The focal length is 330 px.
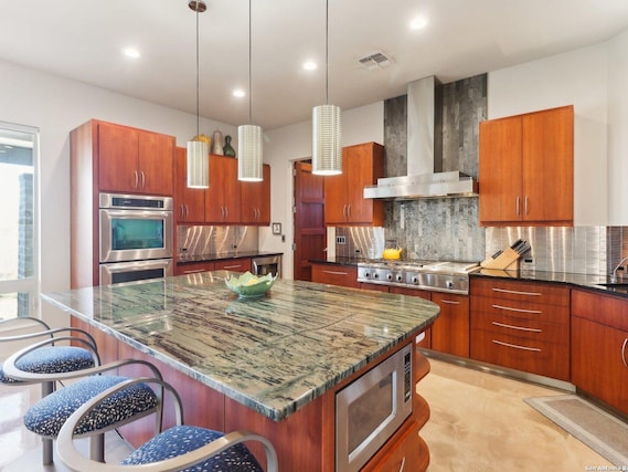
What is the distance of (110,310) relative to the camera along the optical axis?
5.87ft

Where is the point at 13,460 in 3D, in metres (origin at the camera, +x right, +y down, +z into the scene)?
(-1.74, 1.30, 1.99)

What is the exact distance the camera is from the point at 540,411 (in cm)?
234

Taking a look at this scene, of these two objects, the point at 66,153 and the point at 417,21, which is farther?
the point at 66,153

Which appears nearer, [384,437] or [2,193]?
[384,437]

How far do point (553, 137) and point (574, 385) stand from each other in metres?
2.06

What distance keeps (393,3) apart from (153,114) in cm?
338

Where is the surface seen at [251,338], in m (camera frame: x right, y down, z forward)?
(-0.25, 0.41, 1.32)

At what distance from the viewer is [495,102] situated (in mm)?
3414

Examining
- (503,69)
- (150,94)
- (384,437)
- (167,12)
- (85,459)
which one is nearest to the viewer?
(85,459)

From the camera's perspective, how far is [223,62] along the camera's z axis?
131 inches

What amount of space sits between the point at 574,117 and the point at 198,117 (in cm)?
455

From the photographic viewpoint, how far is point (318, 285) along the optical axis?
2.38 meters

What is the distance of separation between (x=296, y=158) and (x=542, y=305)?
3790 mm

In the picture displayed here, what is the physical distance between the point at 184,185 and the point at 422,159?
10.0 ft

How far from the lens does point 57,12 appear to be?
8.50ft

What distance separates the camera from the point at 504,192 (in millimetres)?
3079

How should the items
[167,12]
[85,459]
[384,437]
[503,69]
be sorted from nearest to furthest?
[85,459]
[384,437]
[167,12]
[503,69]

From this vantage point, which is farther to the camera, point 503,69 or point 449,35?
point 503,69

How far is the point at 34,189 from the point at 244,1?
2999 millimetres

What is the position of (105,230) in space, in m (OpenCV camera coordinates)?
(-2.11, -0.05, 3.45)

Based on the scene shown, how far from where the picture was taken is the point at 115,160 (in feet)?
11.5

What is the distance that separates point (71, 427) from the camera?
35.5 inches
